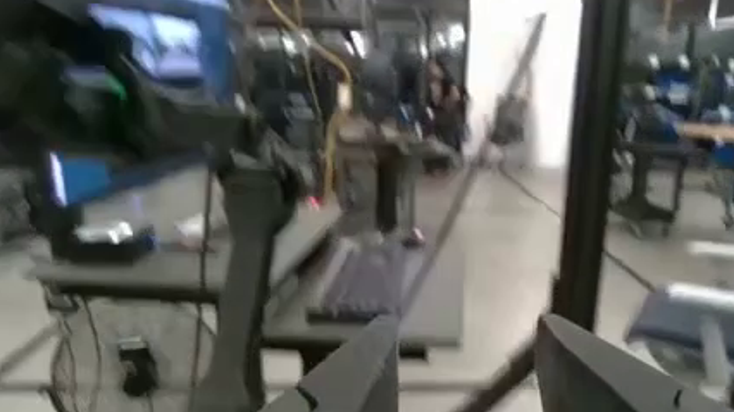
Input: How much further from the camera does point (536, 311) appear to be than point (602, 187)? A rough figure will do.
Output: 2722 millimetres
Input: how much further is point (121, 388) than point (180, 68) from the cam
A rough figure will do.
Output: 622 millimetres
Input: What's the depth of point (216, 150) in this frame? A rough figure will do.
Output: 527 millimetres
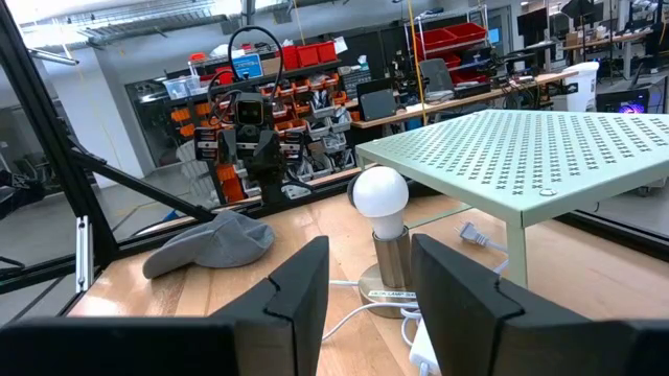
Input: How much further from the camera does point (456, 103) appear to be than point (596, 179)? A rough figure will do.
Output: 2209 millimetres
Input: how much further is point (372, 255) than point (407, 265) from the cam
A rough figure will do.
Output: 124 millimetres
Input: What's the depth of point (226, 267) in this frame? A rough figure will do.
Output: 557 millimetres
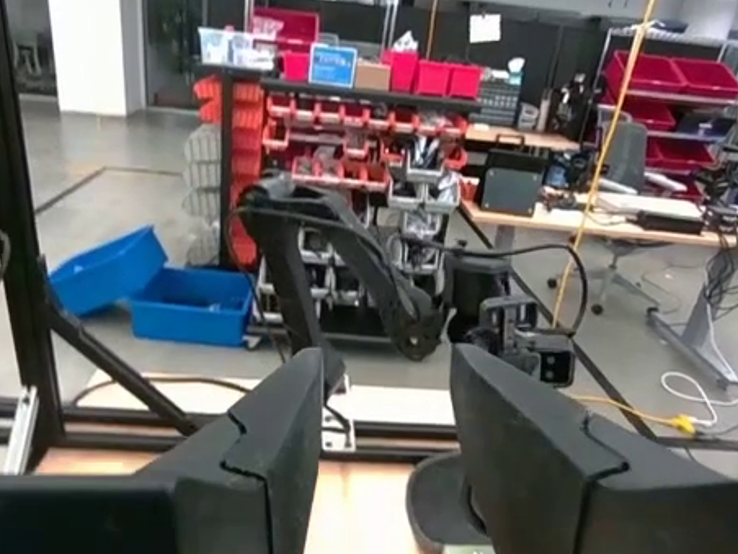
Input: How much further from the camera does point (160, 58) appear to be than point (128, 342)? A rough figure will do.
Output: 2910 millimetres
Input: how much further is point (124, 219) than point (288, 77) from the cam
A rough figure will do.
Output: 1568 millimetres
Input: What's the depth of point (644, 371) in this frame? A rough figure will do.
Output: 2875 millimetres
